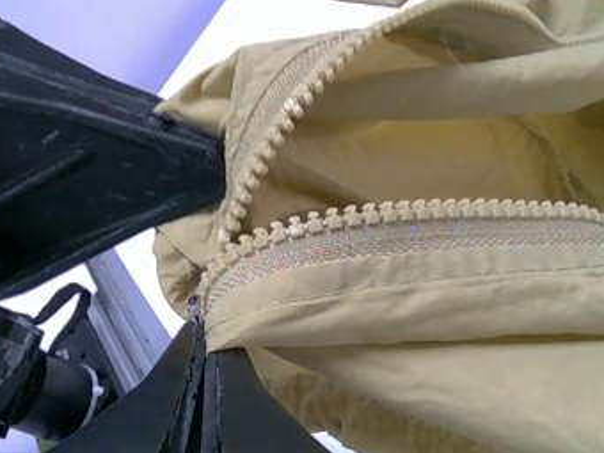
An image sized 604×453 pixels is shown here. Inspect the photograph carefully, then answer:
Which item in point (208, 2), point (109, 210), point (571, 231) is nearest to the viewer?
point (571, 231)

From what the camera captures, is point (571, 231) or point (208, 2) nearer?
point (571, 231)

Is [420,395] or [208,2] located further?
[208,2]

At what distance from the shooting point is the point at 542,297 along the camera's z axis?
14.3 cm

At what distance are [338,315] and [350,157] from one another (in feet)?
0.192

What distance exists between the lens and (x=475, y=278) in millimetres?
138

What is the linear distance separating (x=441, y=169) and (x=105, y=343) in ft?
1.432

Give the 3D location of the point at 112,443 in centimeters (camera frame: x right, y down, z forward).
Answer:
(-2.3, 2.6, 8.1)

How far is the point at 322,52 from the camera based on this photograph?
15.1 cm

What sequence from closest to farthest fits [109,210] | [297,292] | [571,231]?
[297,292] < [571,231] < [109,210]

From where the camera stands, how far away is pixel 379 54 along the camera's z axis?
0.168m

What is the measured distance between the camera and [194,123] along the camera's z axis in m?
0.164

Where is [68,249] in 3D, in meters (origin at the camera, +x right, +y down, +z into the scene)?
(-0.062, 0.006, 0.180)

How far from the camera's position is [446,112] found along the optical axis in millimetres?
182

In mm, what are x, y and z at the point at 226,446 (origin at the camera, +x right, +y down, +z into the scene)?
(-9, 26, 81)

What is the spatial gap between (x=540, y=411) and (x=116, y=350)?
1.526 feet

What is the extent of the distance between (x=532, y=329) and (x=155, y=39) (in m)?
0.686

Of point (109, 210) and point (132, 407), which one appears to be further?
point (109, 210)

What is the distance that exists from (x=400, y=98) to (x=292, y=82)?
37 mm

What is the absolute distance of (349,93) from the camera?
6.63 inches

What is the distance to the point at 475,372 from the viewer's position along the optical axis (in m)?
0.141

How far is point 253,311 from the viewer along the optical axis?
12.5 centimetres
